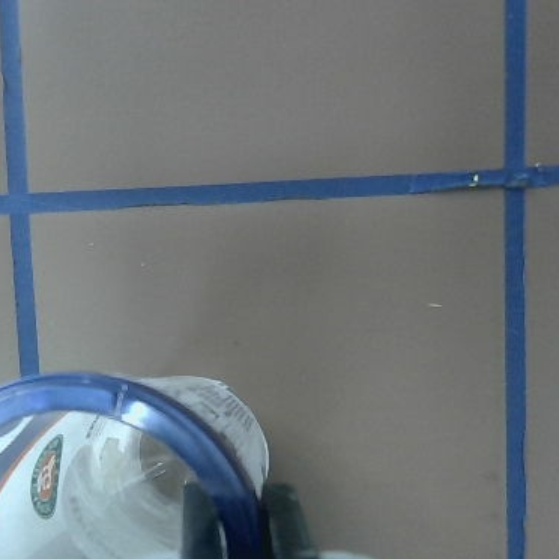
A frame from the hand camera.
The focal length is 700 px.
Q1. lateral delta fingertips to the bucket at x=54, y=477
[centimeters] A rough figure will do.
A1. left by 5

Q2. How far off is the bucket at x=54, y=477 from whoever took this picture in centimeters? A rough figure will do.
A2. 19

